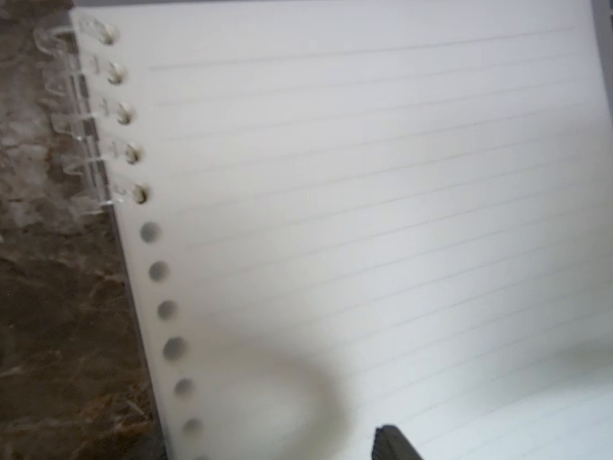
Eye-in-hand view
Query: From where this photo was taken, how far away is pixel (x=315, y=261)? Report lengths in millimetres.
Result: It's roughly 109mm from the lens.
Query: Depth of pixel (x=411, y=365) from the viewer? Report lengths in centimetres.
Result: 11.9cm.
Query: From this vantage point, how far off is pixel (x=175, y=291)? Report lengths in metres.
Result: 0.097m.
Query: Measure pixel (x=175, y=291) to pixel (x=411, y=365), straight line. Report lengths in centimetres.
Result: My estimate is 7.5cm.
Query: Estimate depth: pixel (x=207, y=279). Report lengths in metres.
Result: Around 0.100m.
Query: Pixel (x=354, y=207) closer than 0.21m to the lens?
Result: Yes
